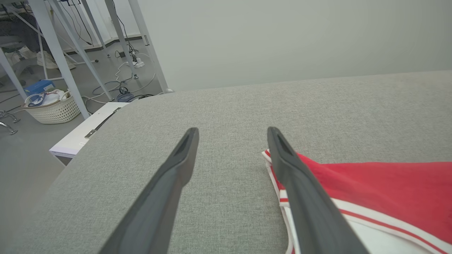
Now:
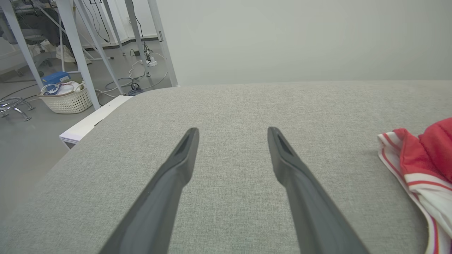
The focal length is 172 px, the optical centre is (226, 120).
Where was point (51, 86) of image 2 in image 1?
[35, 96]
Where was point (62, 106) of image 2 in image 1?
[49, 116]
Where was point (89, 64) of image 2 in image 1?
[72, 69]
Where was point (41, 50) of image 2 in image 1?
[21, 58]
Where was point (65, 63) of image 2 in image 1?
[48, 70]
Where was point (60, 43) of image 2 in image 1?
[40, 49]
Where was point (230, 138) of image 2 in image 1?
[227, 150]
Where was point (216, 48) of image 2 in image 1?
[205, 49]
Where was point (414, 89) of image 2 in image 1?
[402, 84]
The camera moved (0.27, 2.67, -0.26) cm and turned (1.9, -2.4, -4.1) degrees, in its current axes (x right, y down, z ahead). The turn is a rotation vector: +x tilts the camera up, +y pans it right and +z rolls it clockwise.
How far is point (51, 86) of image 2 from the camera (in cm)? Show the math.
In image 1: (35, 96)
Lens distortion: too large to triangulate
Estimated depth ≈ 120.5 cm
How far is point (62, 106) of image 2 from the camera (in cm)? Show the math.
In image 1: (49, 116)
Lens distortion: too large to triangulate
Estimated depth ≈ 110.9 cm
